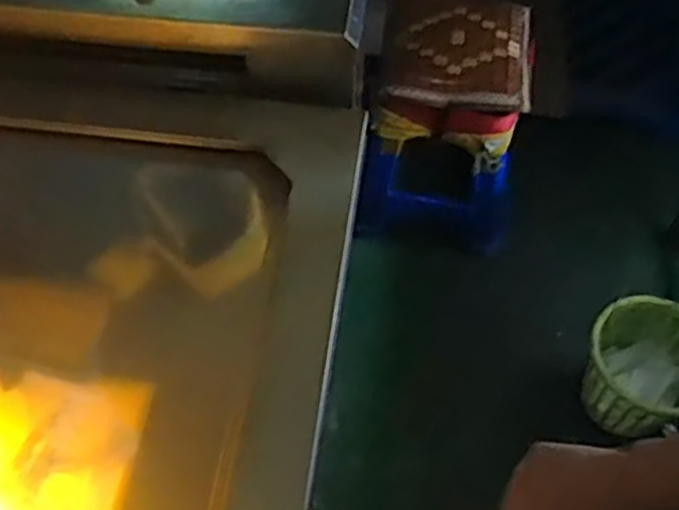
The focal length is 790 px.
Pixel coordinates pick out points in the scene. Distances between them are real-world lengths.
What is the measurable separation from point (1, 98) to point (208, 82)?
27.0 centimetres

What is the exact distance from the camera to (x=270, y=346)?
89.1 cm

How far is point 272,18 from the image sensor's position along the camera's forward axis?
0.938 meters

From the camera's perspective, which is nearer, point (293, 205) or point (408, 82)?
point (293, 205)

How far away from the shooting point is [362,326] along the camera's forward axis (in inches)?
74.38

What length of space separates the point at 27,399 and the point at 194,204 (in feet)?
0.981

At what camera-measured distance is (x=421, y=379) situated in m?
1.911

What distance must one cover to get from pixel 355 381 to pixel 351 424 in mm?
100

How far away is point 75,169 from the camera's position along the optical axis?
1030 mm

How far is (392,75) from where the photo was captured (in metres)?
1.564

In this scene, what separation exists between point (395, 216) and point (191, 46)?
1.020 meters

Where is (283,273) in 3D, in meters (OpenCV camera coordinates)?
(-0.063, 0.021, 0.894)

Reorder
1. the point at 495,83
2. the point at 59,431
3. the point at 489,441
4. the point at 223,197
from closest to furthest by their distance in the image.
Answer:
the point at 59,431 → the point at 223,197 → the point at 495,83 → the point at 489,441

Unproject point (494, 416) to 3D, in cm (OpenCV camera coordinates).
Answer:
(37.1, 38.5, 191.0)

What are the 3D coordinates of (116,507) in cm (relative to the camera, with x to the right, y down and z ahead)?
(-24.0, 27.1, 84.6)

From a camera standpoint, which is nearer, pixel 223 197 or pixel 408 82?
pixel 223 197

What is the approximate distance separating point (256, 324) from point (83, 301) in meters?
0.254

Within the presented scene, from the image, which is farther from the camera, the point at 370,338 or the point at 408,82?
the point at 370,338

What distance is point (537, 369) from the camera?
6.318 ft

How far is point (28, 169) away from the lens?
3.402 ft

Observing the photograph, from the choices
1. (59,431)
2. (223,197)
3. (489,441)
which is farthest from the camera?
(489,441)

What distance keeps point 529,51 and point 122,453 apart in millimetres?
1149

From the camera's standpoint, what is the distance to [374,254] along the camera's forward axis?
6.296 ft
